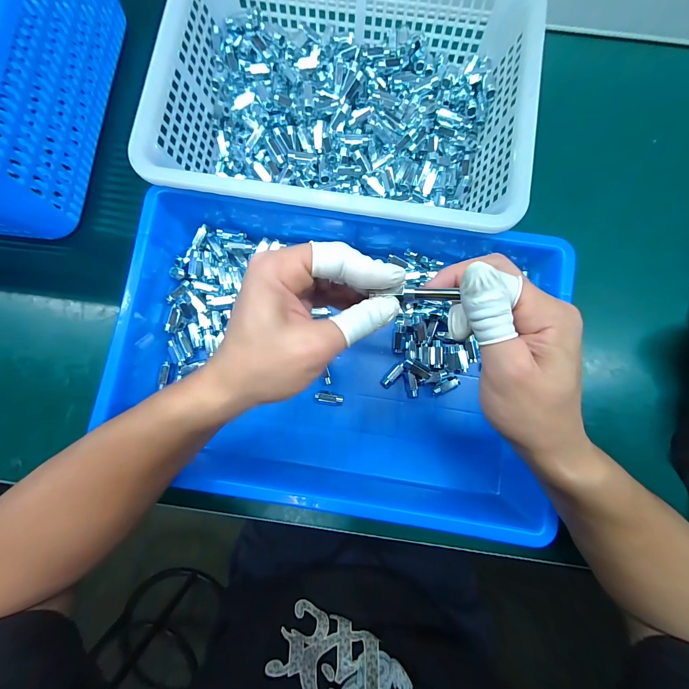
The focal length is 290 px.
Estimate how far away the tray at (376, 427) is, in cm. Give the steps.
Edges: (90, 427), (550, 503)
Actual span ≈ 42.5 cm
Apparent span = √((550 - 90)² + (503 - 427)²) = 466 px
Depth = focal length · actual span / apparent span = 290 · 42.5 / 466 = 26.4 cm
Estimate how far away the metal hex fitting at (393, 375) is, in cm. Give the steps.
Edges: (403, 364), (382, 386)
Actual span ≈ 3.0 cm
Apparent span = √((403 - 382)² + (386 - 364)²) = 30 px
Depth = focal length · actual span / apparent span = 290 · 3.0 / 30 = 29.0 cm
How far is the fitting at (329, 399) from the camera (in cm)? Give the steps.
Edges: (314, 395), (343, 402)
Actual span ≈ 2.9 cm
Apparent span = √((343 - 314)² + (402 - 395)²) = 30 px
Depth = focal length · actual span / apparent span = 290 · 2.9 / 30 = 28.0 cm
